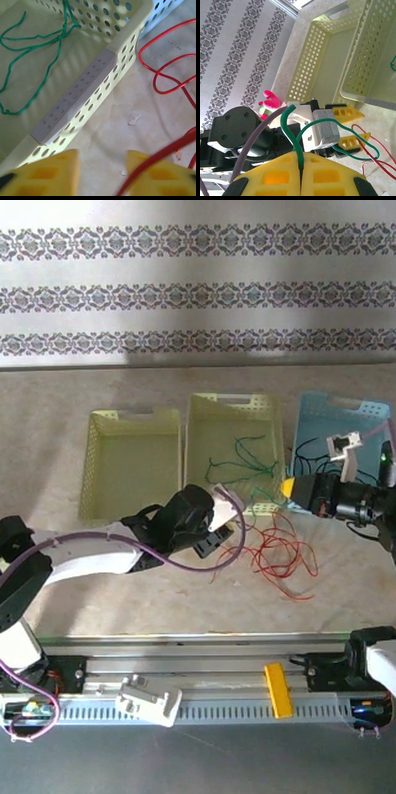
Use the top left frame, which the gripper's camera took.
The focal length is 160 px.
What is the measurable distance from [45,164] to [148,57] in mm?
179

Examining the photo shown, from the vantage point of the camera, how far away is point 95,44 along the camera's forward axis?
22.6 cm

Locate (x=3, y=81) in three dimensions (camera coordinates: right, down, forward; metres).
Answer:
(-0.134, -0.023, 0.229)

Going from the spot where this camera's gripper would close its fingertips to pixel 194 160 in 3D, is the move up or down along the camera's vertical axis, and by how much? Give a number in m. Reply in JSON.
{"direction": "down", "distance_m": 0.022}

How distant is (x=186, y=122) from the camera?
16.5cm

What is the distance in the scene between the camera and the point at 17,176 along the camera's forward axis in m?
0.06

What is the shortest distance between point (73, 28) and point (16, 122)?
0.515 feet

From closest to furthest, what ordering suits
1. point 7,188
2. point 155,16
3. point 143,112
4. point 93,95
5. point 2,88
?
point 7,188 < point 93,95 < point 143,112 < point 155,16 < point 2,88

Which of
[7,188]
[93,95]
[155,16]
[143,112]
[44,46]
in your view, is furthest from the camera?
[44,46]

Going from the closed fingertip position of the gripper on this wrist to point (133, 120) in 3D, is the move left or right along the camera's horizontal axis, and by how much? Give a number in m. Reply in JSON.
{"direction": "right", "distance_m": 0.036}

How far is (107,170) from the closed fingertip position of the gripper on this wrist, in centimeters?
7.7

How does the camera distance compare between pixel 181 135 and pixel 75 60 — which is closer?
pixel 181 135

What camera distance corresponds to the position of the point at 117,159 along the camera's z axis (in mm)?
163

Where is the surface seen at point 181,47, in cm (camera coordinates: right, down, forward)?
(10.7, -6.4, 20.2)

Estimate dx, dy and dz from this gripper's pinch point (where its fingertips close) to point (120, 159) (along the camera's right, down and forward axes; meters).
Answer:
(0.020, 0.027, 0.069)

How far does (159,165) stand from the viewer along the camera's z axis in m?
0.07

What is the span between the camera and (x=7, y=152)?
18.5cm

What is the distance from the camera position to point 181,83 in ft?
0.59

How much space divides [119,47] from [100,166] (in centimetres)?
11.7

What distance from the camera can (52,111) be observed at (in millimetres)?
105

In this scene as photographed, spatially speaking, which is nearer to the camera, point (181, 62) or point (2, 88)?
point (181, 62)

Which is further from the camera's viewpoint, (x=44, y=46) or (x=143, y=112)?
(x=44, y=46)

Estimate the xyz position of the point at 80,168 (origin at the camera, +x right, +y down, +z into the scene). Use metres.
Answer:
(-0.018, 0.073, 0.166)

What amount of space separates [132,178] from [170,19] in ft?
0.75

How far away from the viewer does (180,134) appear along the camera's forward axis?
0.16 m

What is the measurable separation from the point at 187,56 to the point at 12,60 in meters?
0.24

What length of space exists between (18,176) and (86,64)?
0.558 feet
